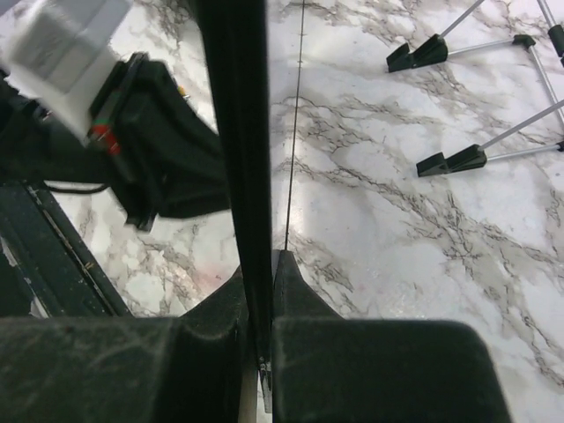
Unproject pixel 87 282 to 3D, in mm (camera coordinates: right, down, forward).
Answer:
(-253, 89, 441)

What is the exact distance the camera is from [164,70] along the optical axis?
0.682 ft

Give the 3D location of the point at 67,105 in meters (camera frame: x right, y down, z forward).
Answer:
(-0.106, -0.053, 0.167)

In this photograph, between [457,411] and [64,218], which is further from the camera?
[64,218]

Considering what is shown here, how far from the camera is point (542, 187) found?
36.6 centimetres

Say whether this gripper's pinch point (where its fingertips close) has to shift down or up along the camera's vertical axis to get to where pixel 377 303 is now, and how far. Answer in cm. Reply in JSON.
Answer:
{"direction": "down", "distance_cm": 7.5}

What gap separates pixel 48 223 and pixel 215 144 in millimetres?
374

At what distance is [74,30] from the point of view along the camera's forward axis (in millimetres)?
143

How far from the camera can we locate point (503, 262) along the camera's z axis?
1.152ft

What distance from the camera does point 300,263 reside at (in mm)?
392

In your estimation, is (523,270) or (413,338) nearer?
(413,338)

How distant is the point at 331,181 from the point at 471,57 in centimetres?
23.8

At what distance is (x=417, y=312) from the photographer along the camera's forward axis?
353 mm

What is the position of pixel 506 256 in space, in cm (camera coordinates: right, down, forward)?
(22.8, 4.4, 35.2)

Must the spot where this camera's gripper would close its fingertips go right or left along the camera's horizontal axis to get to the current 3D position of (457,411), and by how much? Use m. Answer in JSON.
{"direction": "right", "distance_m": 0.020}

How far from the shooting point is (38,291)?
0.447 m

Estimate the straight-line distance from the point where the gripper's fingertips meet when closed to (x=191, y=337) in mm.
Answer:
110

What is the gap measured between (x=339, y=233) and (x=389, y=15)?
1.047 feet

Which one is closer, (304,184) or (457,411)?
(457,411)

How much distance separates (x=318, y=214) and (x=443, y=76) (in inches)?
9.33

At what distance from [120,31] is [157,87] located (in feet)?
1.569

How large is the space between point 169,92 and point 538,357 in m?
0.388

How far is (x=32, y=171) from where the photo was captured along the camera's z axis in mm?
224

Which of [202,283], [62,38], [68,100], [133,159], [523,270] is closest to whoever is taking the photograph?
[62,38]

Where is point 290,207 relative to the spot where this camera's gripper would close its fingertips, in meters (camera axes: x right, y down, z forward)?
(0.013, -0.027, 0.267)

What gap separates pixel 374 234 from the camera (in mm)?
386

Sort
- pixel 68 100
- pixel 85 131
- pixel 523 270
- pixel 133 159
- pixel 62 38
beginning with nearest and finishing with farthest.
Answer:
1. pixel 62 38
2. pixel 68 100
3. pixel 85 131
4. pixel 133 159
5. pixel 523 270
